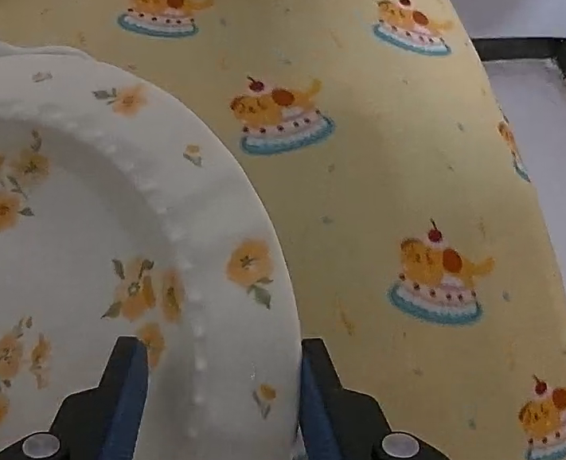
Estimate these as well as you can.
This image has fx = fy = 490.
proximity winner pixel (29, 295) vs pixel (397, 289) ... pixel (29, 295)
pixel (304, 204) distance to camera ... 18 cm
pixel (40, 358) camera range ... 14 cm
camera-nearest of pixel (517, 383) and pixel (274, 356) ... pixel (274, 356)
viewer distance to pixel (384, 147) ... 19 cm
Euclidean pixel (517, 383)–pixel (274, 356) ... 11 cm
